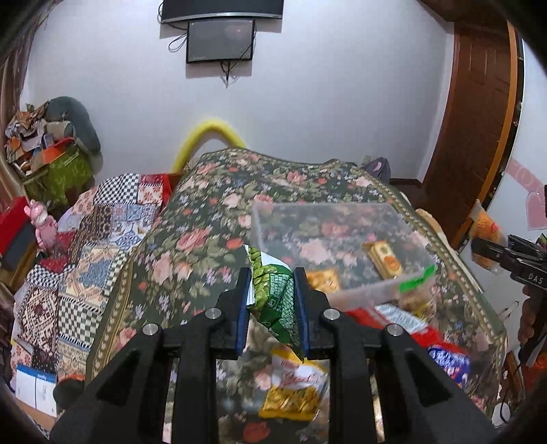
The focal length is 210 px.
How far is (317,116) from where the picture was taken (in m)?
1.35

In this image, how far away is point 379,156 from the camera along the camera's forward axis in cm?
168.4

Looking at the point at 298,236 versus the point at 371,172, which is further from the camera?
the point at 371,172

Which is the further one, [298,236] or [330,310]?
[298,236]

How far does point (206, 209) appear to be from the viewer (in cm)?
42.7

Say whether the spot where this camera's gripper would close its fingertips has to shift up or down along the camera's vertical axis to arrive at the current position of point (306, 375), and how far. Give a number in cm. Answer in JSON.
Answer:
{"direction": "down", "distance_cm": 12.3}

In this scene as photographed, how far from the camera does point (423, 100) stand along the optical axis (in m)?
1.35

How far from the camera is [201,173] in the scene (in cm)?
53.0

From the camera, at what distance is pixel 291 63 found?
1.07 meters

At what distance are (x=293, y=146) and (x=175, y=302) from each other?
141.4 centimetres

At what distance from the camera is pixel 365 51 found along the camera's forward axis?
3.443 feet

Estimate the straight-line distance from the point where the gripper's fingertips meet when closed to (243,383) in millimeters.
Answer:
154

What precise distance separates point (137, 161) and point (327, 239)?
1.45 m

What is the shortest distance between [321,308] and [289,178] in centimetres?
54.9

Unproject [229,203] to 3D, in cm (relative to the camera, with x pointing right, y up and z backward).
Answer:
(-9.0, 3.5, -41.9)

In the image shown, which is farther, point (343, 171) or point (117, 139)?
point (117, 139)

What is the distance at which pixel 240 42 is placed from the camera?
874mm

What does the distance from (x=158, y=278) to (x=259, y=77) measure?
4.231 feet

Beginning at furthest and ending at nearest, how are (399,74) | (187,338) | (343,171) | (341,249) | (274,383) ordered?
(399,74)
(343,171)
(341,249)
(274,383)
(187,338)

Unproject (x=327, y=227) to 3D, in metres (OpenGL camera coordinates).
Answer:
(0.092, -0.012, -0.359)

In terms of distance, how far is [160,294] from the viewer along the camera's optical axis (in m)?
0.28

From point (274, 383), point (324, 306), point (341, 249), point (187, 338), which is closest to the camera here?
point (187, 338)

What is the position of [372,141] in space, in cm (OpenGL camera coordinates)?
(84.7, 67.8, -157.1)

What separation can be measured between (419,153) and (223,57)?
79.45 inches

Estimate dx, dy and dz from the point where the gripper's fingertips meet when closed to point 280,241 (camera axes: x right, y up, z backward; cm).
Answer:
(1.0, 0.0, -21.7)

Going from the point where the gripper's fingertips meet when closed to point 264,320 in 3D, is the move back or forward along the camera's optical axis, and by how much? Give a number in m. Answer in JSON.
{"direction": "back", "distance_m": 0.035}

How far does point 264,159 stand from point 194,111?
2.820 feet
